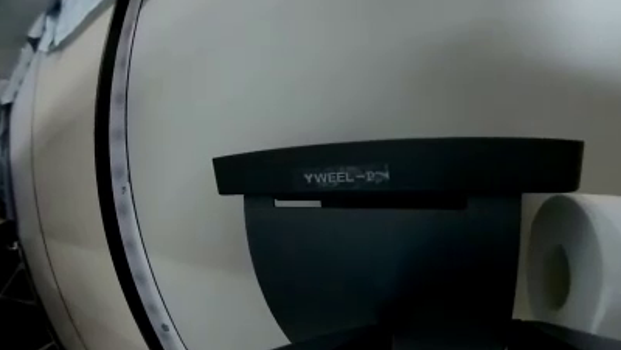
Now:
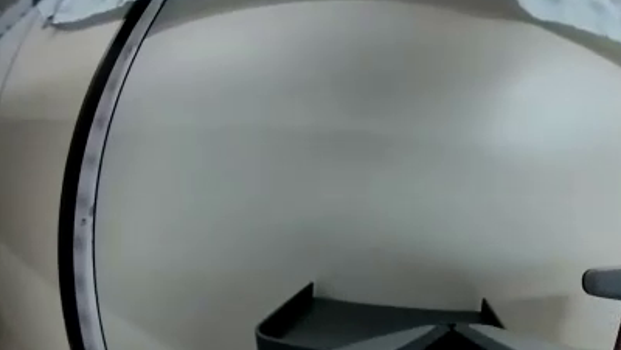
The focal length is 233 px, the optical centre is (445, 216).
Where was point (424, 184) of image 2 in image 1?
[432, 5]
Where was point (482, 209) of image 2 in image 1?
[510, 24]
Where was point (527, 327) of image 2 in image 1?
[591, 182]
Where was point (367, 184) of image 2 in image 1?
[364, 21]
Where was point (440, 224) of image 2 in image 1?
[458, 46]
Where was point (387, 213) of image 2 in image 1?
[391, 46]
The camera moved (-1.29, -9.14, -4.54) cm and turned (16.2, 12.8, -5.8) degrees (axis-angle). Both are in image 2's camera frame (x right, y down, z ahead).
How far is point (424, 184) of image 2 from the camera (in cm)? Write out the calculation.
Same point in image 1: (432, 5)
Lens distortion: too large to triangulate
Depth by eye ≈ 23.4 cm
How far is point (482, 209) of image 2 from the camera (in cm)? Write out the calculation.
Same point in image 1: (510, 24)
Lens distortion: too large to triangulate
Depth by eye ≈ 24.2 cm
